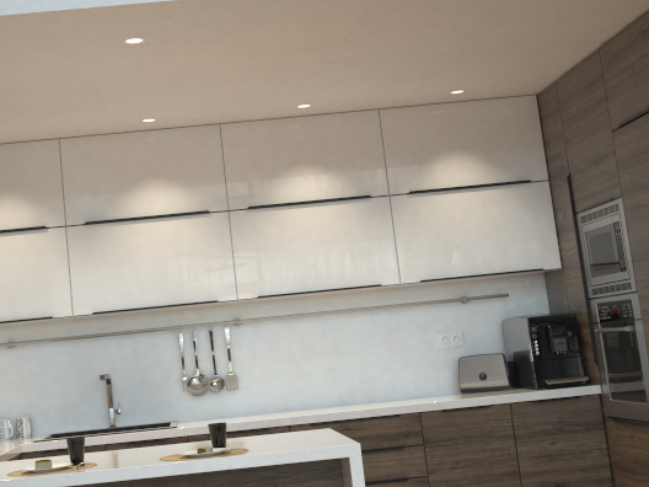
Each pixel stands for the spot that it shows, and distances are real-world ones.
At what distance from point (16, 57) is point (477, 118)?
8.93ft

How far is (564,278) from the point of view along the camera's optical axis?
5.92 m

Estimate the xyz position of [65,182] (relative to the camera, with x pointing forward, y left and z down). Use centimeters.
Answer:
(565, 136, -32)

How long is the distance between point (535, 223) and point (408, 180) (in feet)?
2.32

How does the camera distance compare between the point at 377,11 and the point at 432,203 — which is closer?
the point at 377,11

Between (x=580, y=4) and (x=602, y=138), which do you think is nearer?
(x=580, y=4)

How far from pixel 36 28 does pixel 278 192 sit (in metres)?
2.18

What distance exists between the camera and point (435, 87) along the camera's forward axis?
5.56m

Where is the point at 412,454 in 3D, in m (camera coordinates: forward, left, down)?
(5.45, -0.42, 1.03)

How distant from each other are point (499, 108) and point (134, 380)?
246 cm

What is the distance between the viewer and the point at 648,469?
16.8 feet

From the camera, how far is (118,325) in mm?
5920

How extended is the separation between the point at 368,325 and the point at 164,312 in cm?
112

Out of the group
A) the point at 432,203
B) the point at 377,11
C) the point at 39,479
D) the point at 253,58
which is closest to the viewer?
the point at 39,479

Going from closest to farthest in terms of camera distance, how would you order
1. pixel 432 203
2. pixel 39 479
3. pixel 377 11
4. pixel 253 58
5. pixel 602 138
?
pixel 39 479, pixel 377 11, pixel 253 58, pixel 602 138, pixel 432 203

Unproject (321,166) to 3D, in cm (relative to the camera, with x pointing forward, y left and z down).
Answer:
(582, 2, -41)

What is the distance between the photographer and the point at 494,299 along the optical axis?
6184 mm

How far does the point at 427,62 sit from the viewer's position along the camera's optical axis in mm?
5009

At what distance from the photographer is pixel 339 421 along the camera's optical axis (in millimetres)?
5415

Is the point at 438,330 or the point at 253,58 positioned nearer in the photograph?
the point at 253,58

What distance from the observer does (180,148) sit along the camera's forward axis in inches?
226

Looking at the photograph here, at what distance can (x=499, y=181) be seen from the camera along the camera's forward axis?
19.5ft

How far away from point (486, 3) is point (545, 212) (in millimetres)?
1971
